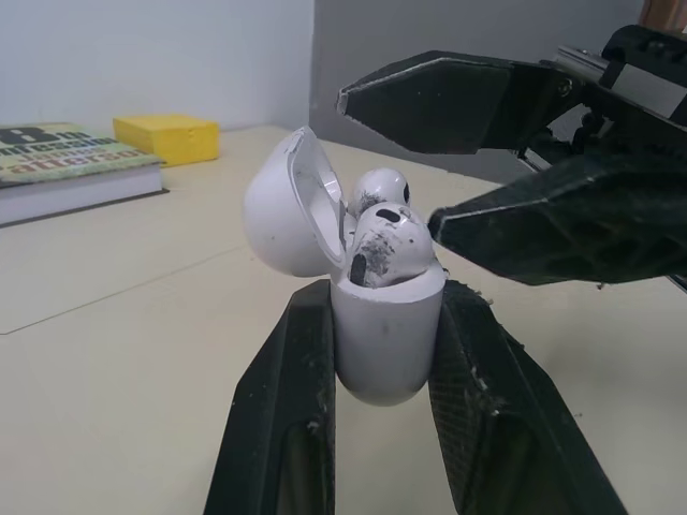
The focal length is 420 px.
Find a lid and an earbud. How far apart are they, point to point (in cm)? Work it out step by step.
Lid: at (316, 185), depth ≈ 8.1 cm
Earbud: at (382, 185), depth ≈ 8.5 cm
Difference in the image plane ≈ 1.3 cm
Depth difference = 8.5 - 8.1 = 0.4 cm
Distance = √(difference in the image plane² + depth difference²) = √(1.3² + 0.4²) = 1.4 cm
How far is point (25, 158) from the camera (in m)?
0.41
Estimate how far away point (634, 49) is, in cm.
11.5
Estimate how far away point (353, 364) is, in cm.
7.6
